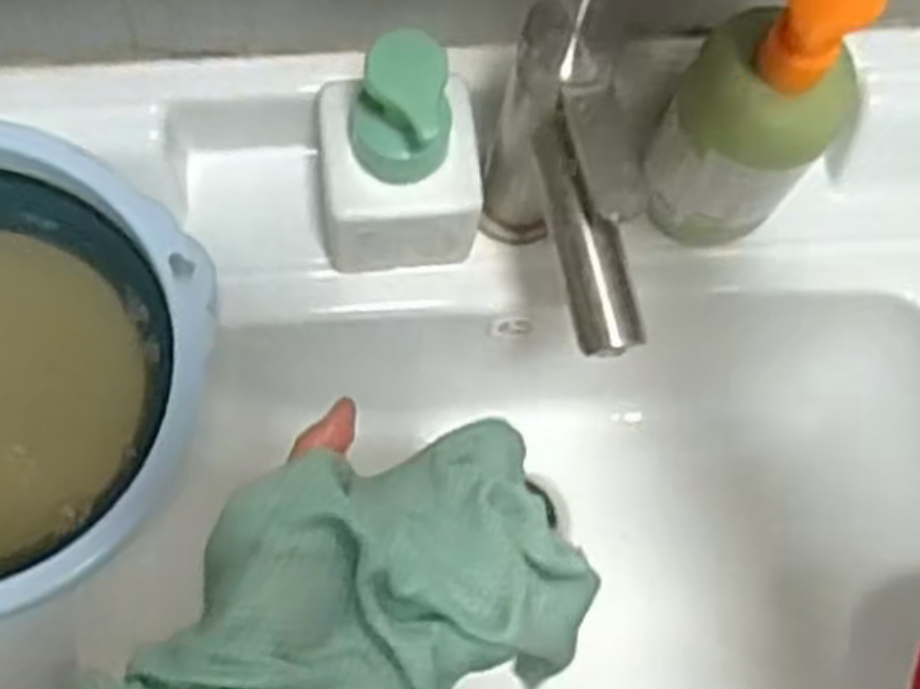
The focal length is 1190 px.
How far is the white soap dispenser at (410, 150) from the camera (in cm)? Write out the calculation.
Opposite edges: (399, 30), (399, 268)
Actual size ≈ 11.4 cm
Apparent size = 268 - 30 = 238 px
Depth = focal length · actual size / apparent size = 1190 · 11.4 / 238 = 57.0 cm
